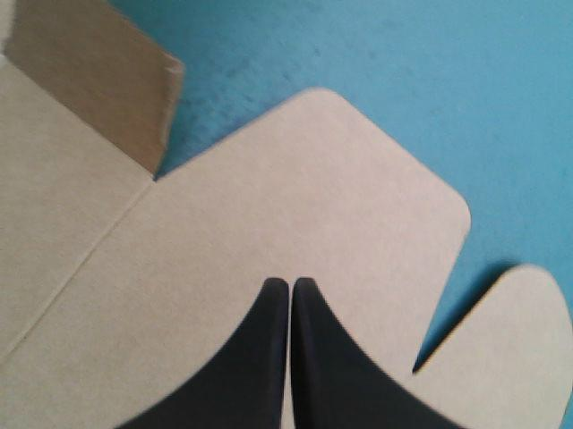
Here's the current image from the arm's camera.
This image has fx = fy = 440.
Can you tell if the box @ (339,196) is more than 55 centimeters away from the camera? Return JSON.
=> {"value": false}
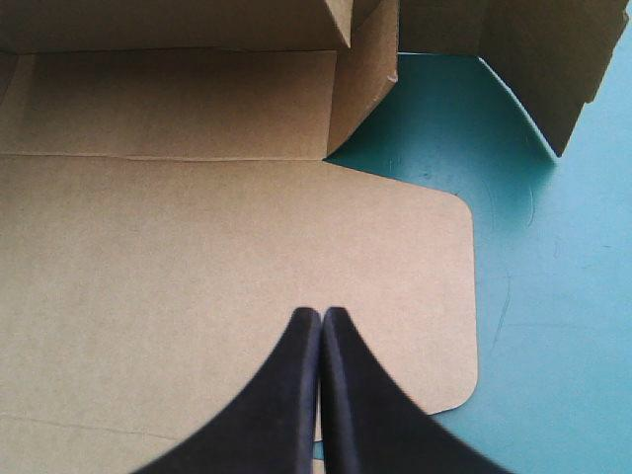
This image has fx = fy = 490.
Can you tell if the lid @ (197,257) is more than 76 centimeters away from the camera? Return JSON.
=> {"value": false}
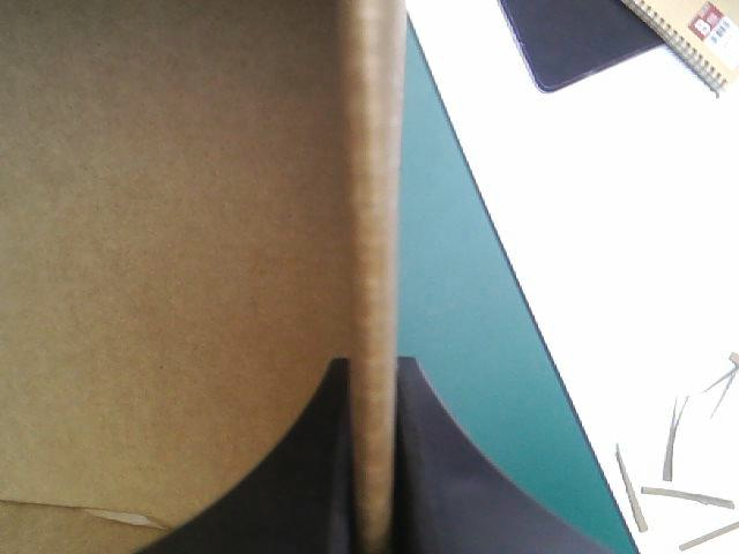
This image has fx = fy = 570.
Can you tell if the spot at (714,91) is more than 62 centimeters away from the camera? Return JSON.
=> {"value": false}
